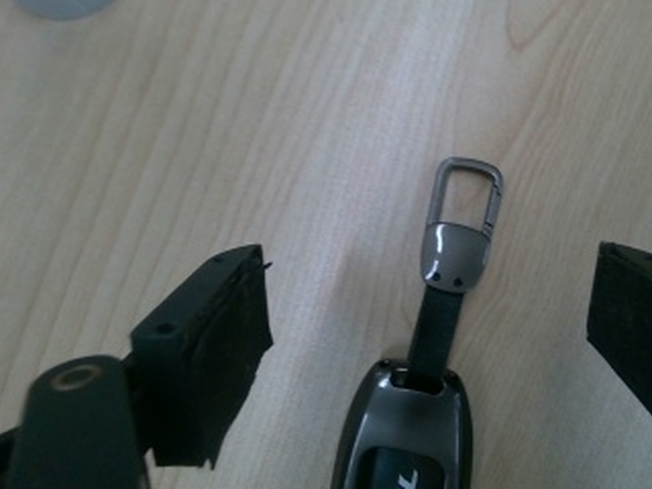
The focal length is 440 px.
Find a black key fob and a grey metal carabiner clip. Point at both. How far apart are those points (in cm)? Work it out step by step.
Black key fob: at (406, 432), depth ~ 13.0 cm
Grey metal carabiner clip: at (455, 259), depth ~ 13.7 cm
Difference across the image ~ 5.3 cm
Depth difference = 13.7 - 13.0 = 0.7 cm
Total distance = sqrt(difference across the image**2 + depth difference**2) = sqrt(5.3**2 + 0.7**2) = 5.3 cm
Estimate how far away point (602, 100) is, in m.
0.141
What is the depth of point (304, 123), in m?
0.152
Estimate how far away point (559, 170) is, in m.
0.143
